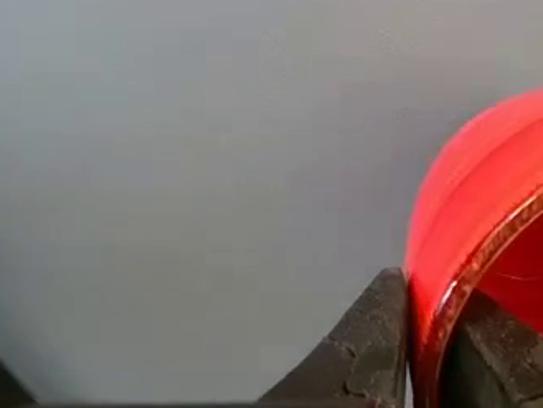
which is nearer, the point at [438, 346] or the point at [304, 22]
The point at [438, 346]
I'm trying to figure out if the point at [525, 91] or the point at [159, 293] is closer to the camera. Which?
The point at [525, 91]
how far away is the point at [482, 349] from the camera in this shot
~2.6 inches
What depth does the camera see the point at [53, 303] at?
~8.3 inches
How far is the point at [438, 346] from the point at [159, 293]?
~5.8 inches
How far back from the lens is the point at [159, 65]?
~7.2 inches
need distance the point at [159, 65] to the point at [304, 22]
~1.9 inches
